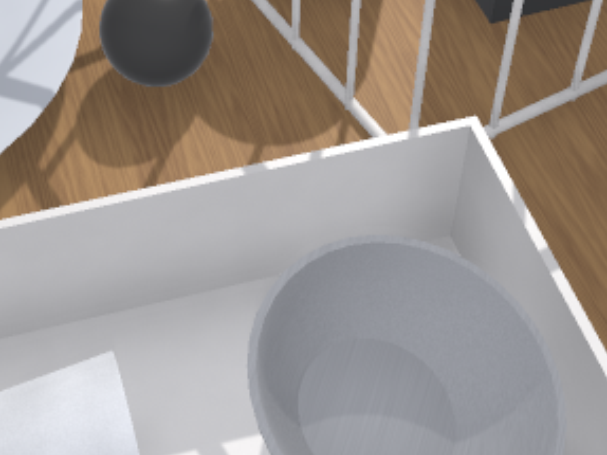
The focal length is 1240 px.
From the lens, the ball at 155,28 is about 23 inches away.
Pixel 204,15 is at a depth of 24 inches.
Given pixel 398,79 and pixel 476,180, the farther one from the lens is pixel 398,79.
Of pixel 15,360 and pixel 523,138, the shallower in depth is pixel 15,360.
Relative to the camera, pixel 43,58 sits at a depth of 24 inches.
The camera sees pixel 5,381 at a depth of 20 inches.
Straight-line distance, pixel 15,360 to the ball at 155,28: 7 inches.
